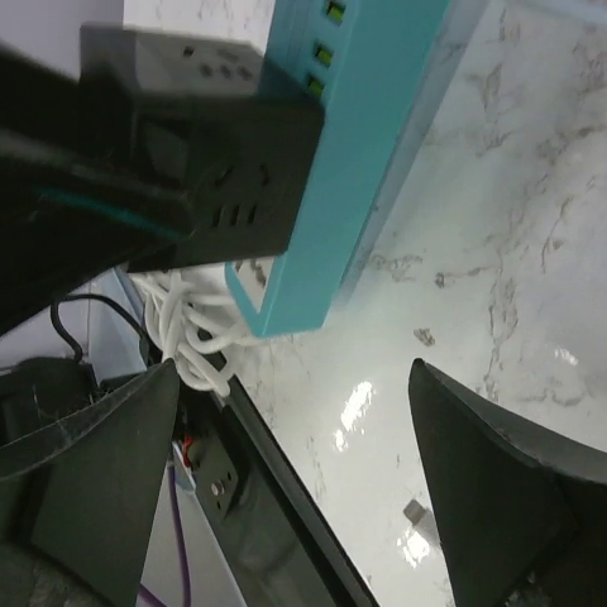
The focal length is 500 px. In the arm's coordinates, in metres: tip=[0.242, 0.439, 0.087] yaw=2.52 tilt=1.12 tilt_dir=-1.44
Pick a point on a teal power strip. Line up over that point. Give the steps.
Teal power strip: pixel (378, 60)
Spot straight below the gripper: (450, 341)
Gap right in the picture ~ 0.008 m, ignoring height (the point only appears left of the landing spot because of the viewpoint)
Gap up in the picture ~ 0.092 m
Picture right, in the arm's axes = (cos(yaw), sin(yaw)) = (cos(2.52), sin(2.52)) = (-0.813, 0.582)
Picture up, in the arm's axes = (-sin(yaw), cos(yaw)) = (-0.582, -0.813)
Move = gap right * picture right + gap up * picture up = 0.008 * (-0.813, 0.582) + 0.092 * (-0.582, -0.813) = (-0.060, -0.070) m
New position = tip + move = (0.242, 0.439) + (-0.060, -0.070) = (0.182, 0.369) m
Length of the move = sqrt((-0.060)**2 + (-0.070)**2) = 0.092 m
Already lined up (within 0.02 m)? 0.092 >= 0.02, so no
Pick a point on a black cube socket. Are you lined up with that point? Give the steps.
Black cube socket: pixel (201, 113)
Spot straight below the gripper: (450, 341)
Gap right in the picture ~ -0.007 m
Gap up in the picture ~ 0.074 m
Picture right, in the arm's axes = (cos(yaw), sin(yaw)) = (cos(2.52), sin(2.52)) = (-0.813, 0.582)
Picture up, in the arm's axes = (-sin(yaw), cos(yaw)) = (-0.582, -0.813)
Move = gap right * picture right + gap up * picture up = -0.007 * (-0.813, 0.582) + 0.074 * (-0.582, -0.813) = (-0.037, -0.064) m
New position = tip + move = (0.242, 0.439) + (-0.037, -0.064) = (0.205, 0.375) m
Length of the move = sqrt((-0.037)**2 + (-0.064)**2) = 0.074 m
Lined up (within 0.02 m)? 0.074 >= 0.02, so no
